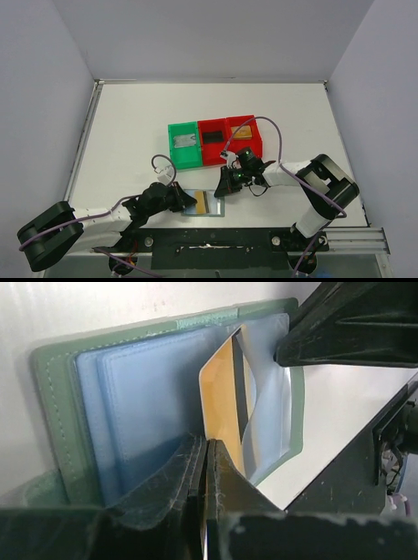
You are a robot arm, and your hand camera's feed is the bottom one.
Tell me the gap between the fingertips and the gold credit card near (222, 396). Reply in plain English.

The gold credit card near (222, 396) lies roughly 2.4 cm from the fingertips.

